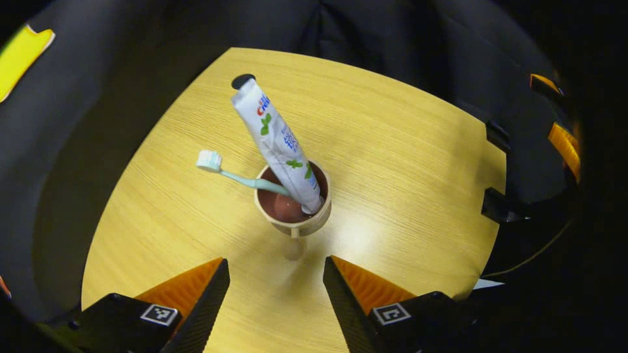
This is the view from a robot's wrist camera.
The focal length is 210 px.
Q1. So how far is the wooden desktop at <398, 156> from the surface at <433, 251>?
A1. 8.2 inches

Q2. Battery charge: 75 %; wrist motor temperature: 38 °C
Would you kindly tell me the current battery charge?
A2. The battery charge is 75 %.

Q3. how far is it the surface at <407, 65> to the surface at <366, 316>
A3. 29.4 inches

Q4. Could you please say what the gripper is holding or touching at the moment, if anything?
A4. The gripper is open and does not appear to be holding or touching anything.

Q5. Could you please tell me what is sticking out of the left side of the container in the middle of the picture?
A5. It is a toothbrush with a pale green handle and white bristles.

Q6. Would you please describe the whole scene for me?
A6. A mug holding a toothbrush and a tube of toothpaste stands on a light wooden table, seen from above. Two black and orange gripper fingers reach in from the bottom of the view. The area around the table is mostly dark, with a bit of yellow at the upper left.

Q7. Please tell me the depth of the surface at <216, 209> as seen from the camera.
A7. 13.0 inches

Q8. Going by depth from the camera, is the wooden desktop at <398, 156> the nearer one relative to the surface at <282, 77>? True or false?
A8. true

